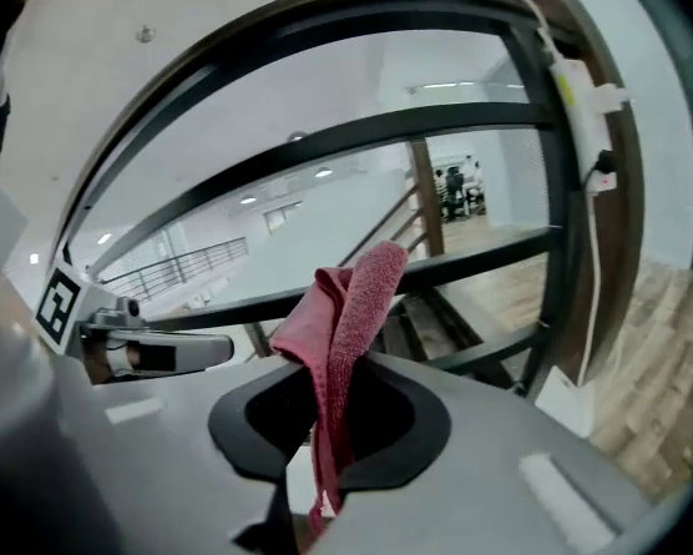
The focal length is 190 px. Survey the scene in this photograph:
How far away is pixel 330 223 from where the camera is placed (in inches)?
60.34

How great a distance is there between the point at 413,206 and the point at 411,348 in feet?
3.575

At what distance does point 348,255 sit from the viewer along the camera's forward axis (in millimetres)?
1593

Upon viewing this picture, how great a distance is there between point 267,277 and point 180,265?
4.910m

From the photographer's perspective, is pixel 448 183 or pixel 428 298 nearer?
pixel 428 298

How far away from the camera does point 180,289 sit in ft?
13.081

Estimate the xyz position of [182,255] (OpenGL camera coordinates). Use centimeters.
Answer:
(-482.1, 56.4, -440.8)

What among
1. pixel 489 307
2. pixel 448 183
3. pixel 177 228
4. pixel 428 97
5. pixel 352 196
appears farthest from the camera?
pixel 177 228

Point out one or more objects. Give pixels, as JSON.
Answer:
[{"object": "pink cloth", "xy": [345, 309]}, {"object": "dark handrail", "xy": [314, 10]}]

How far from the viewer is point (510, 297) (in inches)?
36.41

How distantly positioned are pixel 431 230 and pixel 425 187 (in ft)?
1.099

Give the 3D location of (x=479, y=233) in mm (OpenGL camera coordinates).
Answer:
(1821, 561, -2234)

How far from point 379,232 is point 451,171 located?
288.2 centimetres

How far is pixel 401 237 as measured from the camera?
1.496 m

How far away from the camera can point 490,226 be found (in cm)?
228.6

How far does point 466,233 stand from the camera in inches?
94.05

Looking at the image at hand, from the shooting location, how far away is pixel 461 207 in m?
3.398

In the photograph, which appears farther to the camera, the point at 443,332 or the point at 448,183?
the point at 448,183
